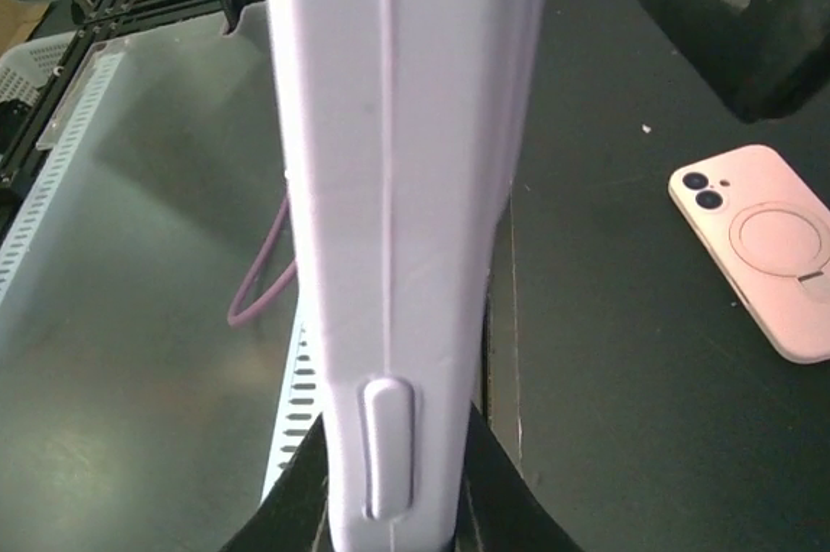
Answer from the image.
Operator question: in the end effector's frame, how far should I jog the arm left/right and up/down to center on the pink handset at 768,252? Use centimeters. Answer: 24.0 right, 9.6 down
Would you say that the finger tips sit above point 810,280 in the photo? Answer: no
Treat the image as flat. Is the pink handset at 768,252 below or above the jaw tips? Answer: above
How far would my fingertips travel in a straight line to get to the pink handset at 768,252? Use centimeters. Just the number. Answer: 35.7
